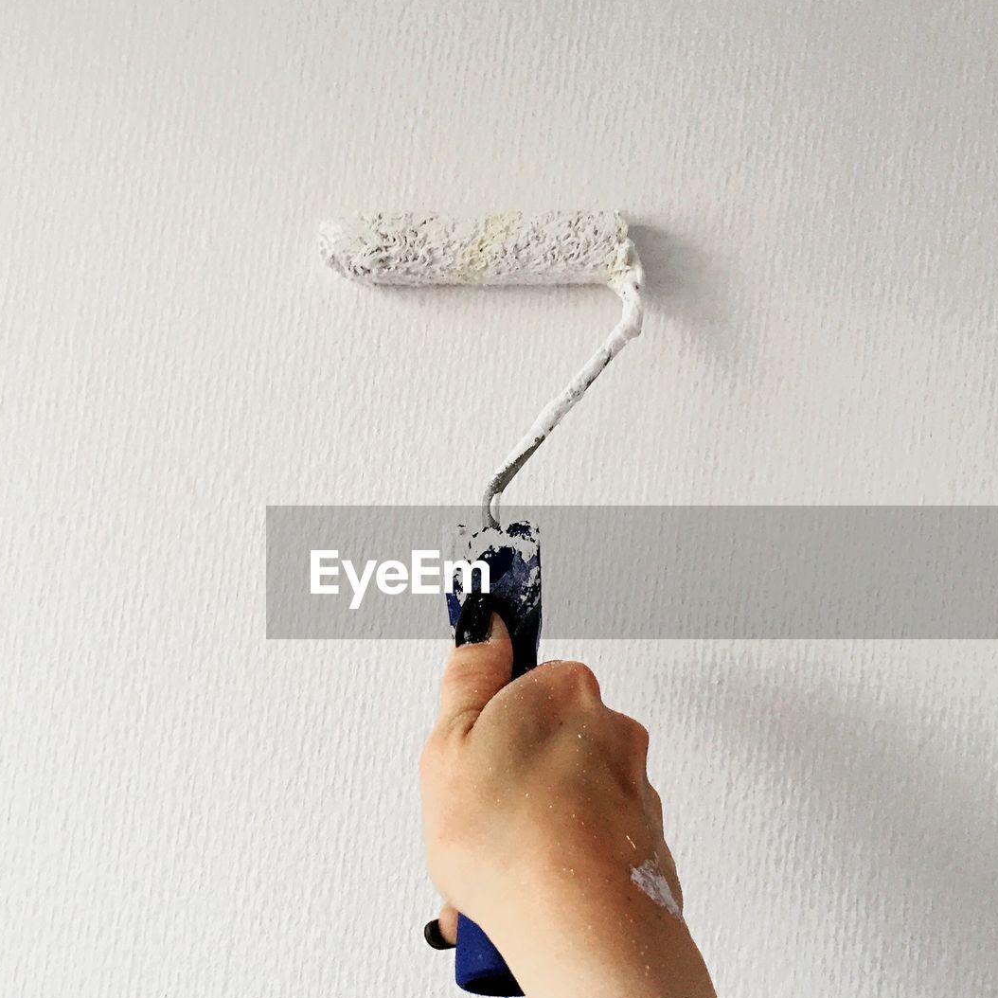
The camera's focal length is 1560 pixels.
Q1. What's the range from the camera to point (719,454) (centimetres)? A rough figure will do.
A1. I'd say 51 centimeters.

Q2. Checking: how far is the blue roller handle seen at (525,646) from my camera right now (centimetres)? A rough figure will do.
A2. 46 centimeters from the camera.

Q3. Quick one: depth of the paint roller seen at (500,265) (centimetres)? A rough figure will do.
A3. The paint roller seen at (500,265) sits about 50 centimeters away.

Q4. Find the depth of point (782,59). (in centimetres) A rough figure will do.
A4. Roughly 51 centimeters from the viewpoint.

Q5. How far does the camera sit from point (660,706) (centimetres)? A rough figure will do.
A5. It's 50 centimeters away.

